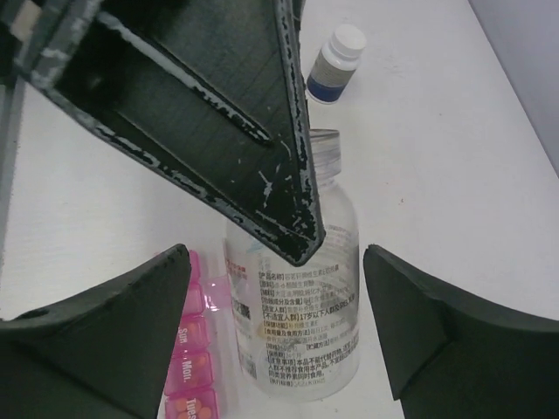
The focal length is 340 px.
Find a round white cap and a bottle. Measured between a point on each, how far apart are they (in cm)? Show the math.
Round white cap: at (348, 39), depth ≈ 38.1 cm
Bottle: at (338, 60), depth ≈ 39.2 cm
Offset in the image plane ≈ 2.1 cm
Depth offset = 39.2 - 38.1 = 1.1 cm
Total distance = √(offset in the image plane² + depth offset²) = √(2.1² + 1.1²) = 2.4 cm
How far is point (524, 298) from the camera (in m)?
0.406
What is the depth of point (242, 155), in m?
0.095
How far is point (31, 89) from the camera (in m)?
0.351
